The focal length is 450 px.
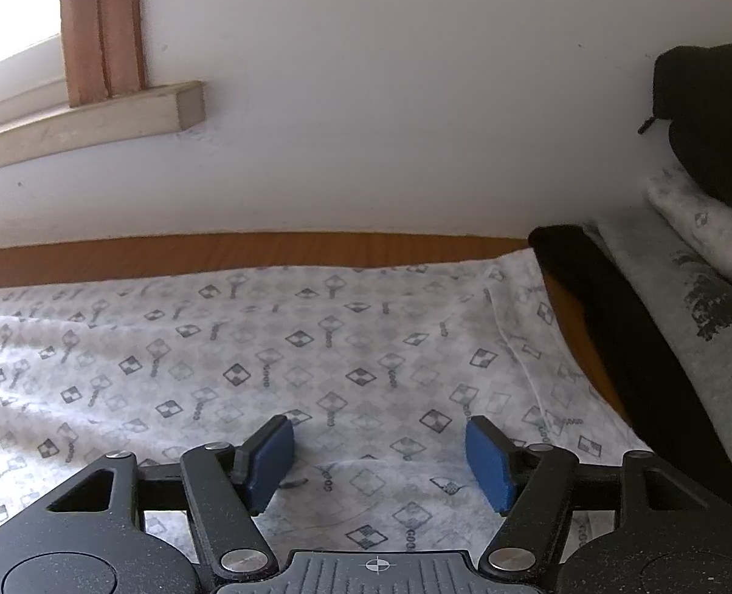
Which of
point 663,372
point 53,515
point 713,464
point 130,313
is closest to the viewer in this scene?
point 53,515

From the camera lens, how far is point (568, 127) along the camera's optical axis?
0.247 metres

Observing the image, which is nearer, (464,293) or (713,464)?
(713,464)

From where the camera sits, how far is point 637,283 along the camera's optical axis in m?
0.202

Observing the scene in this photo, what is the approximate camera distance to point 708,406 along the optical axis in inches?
5.43

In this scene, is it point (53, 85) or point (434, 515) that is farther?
point (53, 85)

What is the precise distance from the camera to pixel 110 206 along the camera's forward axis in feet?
0.983

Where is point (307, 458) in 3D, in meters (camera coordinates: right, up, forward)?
(-0.020, -0.055, 0.147)

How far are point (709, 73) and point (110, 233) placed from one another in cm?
41.1

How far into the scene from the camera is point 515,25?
0.218m

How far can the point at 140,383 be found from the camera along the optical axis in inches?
6.96

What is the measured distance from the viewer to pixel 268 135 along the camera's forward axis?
0.268m

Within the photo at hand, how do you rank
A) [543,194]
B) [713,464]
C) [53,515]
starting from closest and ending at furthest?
1. [53,515]
2. [713,464]
3. [543,194]

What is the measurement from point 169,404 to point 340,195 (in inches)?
6.82

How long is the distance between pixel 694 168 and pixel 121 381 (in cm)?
32.4

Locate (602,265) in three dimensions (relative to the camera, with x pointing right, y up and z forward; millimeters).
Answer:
(131, 19, 228)

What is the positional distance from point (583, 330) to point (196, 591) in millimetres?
209

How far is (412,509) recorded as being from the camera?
0.130 m

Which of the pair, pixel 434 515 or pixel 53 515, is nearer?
pixel 53 515

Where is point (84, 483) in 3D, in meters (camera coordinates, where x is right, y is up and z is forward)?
(-0.052, -0.033, 0.066)

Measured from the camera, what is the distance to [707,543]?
0.045 metres

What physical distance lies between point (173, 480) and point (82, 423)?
114mm

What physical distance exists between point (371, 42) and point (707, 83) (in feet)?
0.624
